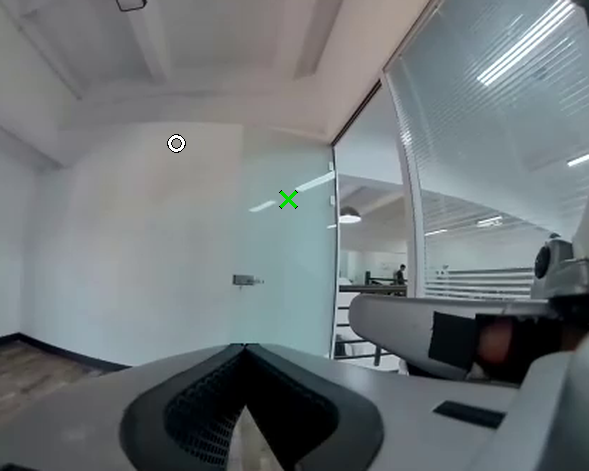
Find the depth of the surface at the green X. 1.79m
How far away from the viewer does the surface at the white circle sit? 1.71m
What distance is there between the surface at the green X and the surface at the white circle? 1.17m
